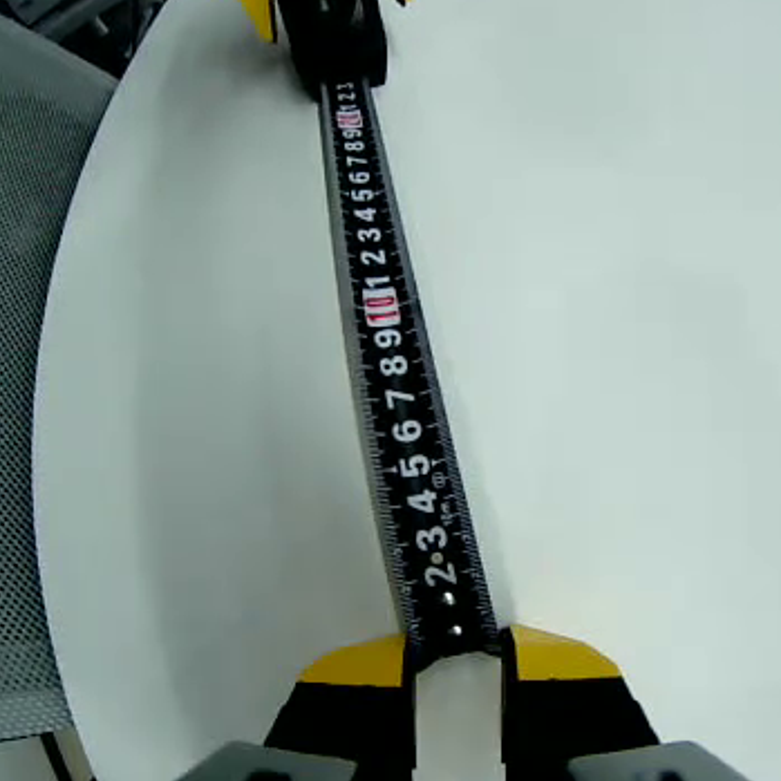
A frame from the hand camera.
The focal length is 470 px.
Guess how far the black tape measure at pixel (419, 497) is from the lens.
12 centimetres.
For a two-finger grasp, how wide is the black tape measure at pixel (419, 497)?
2 centimetres.
